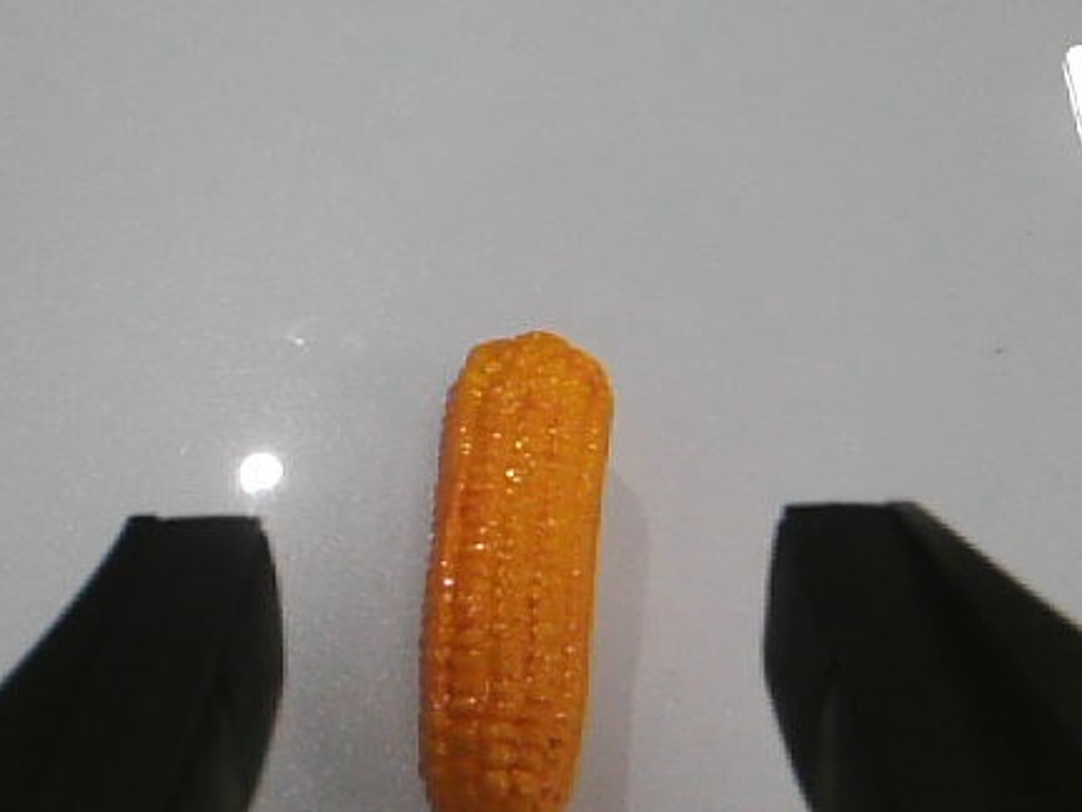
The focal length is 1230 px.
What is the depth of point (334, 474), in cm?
35.5
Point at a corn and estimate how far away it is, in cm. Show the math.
Position in the image: (509, 602)
Edges: (427, 602), (592, 616)
Size in pixels = sqrt((592 - 427)^2 + (616 - 602)^2) = 166 px
Actual size: about 3.9 cm
Distance = focal length * actual size / size in pixels = 1230 * 3.9 / 166 = 28.9 cm
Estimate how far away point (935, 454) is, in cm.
35.7
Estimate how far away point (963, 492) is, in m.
0.350
